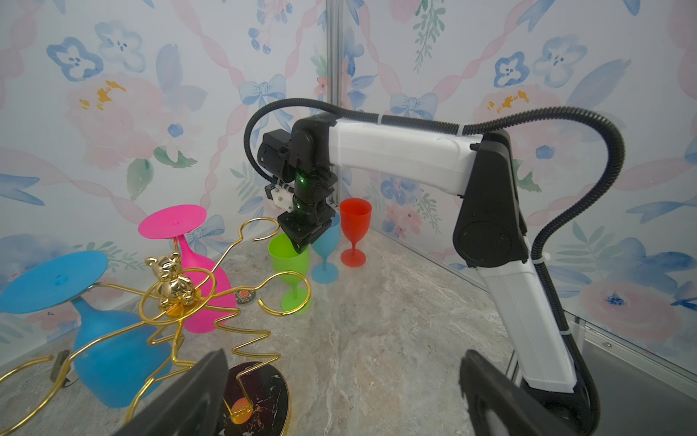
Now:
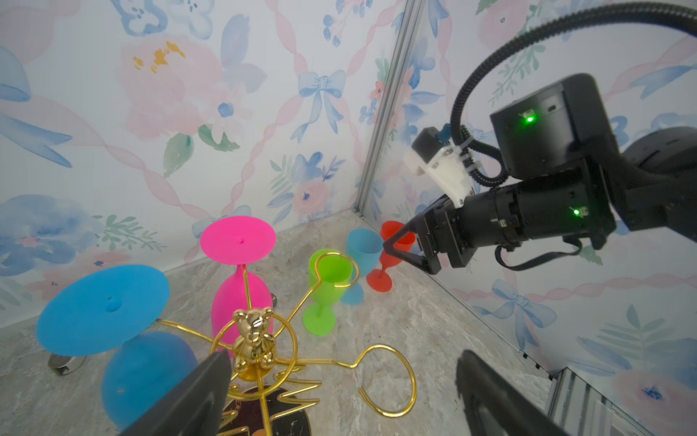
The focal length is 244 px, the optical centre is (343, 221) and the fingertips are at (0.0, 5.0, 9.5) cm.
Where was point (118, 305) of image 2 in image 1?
[65, 279]
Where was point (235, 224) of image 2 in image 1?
[172, 212]
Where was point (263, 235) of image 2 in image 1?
[195, 214]
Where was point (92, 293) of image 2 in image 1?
[45, 274]
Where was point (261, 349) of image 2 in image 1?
[180, 289]
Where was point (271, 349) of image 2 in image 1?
[190, 289]
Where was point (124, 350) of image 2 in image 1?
[83, 320]
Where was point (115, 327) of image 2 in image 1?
[62, 291]
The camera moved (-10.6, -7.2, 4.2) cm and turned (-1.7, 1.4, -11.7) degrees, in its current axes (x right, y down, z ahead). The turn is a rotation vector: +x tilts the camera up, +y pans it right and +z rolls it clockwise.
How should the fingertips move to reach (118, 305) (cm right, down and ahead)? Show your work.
Same point in image 1: (65, 279)
Lens distortion: small
Corrected for the turn = (65, 279) rotated by (1.7, -1.4, 11.7) degrees = (46, 214)
Shift in y = 214 − 305 = -91 px
Pixels from centre = 214 − 221 = -7 px
Depth = (focal length × move down − pixels from centre × move ahead) / shift = (244 × (-7.2) − (-7) × 4.2) / (-91) = (-1756.8 − (-29.4)) / (-91) = -1727.4 / (-91) = 19.0 cm
Right of the camera ≈ -17.6 cm
Down from the camera ≈ 6.0 cm
Offset = (right, down, depth) − fingertips = (-17.6, 6.0, 19.0) − (0.0, 5.0, 9.5) = (-17.6, 1.0, 9.5) cm
Between the fingers? no
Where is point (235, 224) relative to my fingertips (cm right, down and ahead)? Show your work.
Same point in image 1: (172, 212)
Lens distortion: small
Corrected for the turn = (172, 212) rotated by (1.7, -1.4, 11.7) degrees = (169, 169)
Shift in x = 169 − 235 = -66 px
Pixels from centre = 169 − 343 = -174 px
Depth = (focal length × move right − pixels from centre × move ahead) / shift = (244 × (-10.6) − (-174) × 4.2) / (-66) = (-2586.4 − (-730.8)) / (-66) = -1855.6 / (-66) = 28.1 cm
Right of the camera = (x − centre x) × depth / focal length = (235 − 343) × 28.1 / 244 = -12.4 cm
Down from the camera = (y − centre y) × depth / focal length = (224 − 221) × 28.1 / 244 = 0.3 cm
Offset = (right, down, depth) − fingertips = (-12.4, 0.3, 28.1) − (0.0, 5.0, 9.5) = (-12.4, -4.7, 18.6) cm
Between the fingers? no
